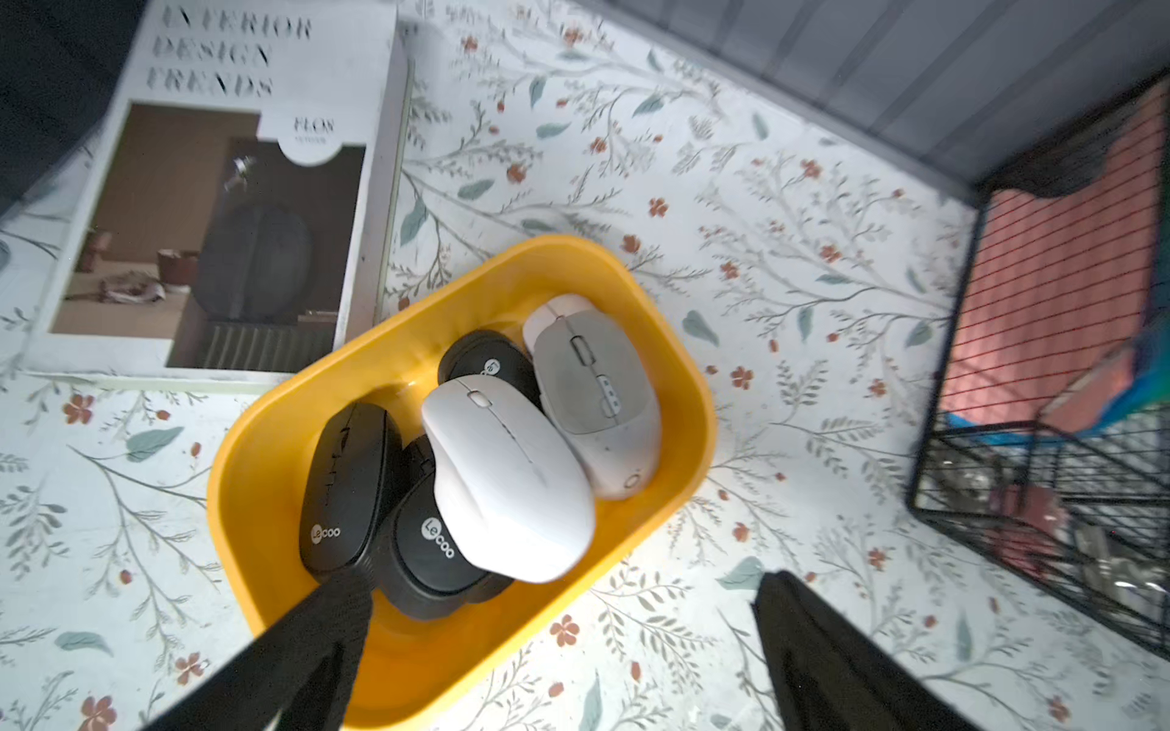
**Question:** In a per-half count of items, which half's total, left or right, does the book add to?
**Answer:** left

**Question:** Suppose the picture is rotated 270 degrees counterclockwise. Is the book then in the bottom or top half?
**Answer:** top

